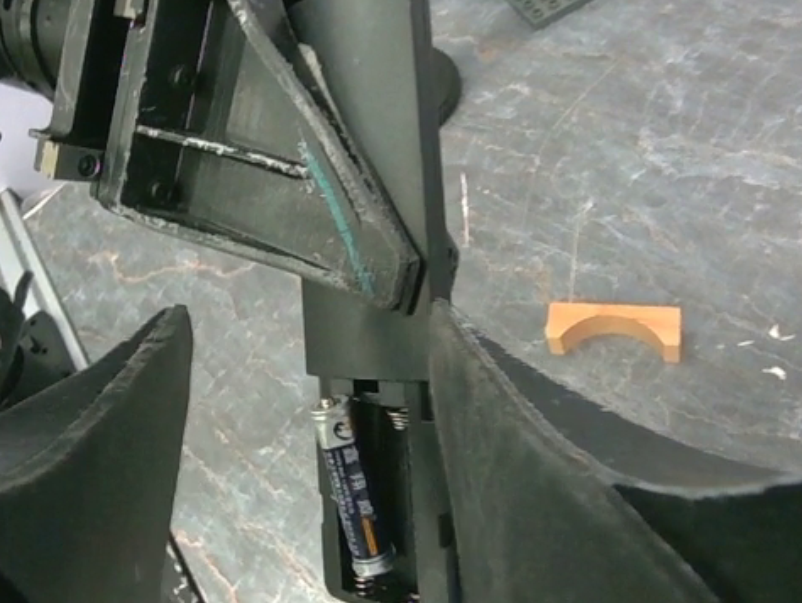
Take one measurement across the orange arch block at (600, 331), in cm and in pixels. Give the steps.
True size ≈ 7.6 cm
Opposite edges: (545, 329), (680, 334)
Size in pixels = sqrt((680 - 545)^2 + (334 - 329)^2) = 135 px
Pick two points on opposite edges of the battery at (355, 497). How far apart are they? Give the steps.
True size ≈ 4.2 cm
Opposite edges: (327, 399), (377, 575)
Size in pixels = sqrt((377 - 327)^2 + (575 - 399)^2) = 183 px
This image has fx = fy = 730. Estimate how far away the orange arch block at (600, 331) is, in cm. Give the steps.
Depth = focal length * true size / size in pixels = 730 * 7.6 / 135 = 41.1 cm
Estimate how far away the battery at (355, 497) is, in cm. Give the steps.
Depth = focal length * true size / size in pixels = 730 * 4.2 / 183 = 16.8 cm
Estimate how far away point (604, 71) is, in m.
0.581
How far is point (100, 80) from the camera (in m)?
0.194
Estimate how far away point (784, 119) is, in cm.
49.6
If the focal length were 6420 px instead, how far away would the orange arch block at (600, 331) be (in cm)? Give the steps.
Depth = focal length * true size / size in pixels = 6420 * 7.6 / 135 = 361.4 cm
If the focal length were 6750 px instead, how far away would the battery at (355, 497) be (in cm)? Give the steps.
Depth = focal length * true size / size in pixels = 6750 * 4.2 / 183 = 154.9 cm
